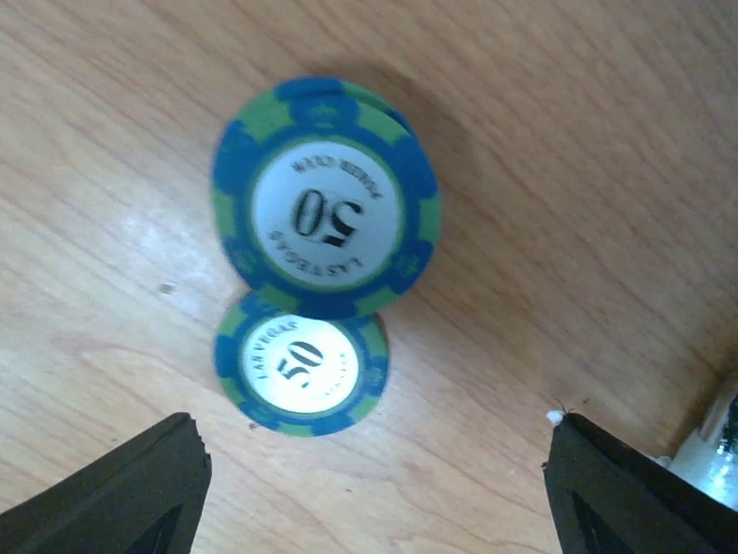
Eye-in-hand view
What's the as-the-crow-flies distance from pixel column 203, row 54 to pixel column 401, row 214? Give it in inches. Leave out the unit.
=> 1.9
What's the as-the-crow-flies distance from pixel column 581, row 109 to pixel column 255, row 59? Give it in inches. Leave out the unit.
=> 2.4
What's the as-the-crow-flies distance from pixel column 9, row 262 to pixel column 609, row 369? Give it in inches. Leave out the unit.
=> 5.4
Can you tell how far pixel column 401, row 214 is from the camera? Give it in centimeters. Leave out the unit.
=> 7.8
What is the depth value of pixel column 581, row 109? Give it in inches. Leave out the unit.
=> 3.3
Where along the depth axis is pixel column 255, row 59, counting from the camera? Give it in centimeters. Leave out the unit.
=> 8.2
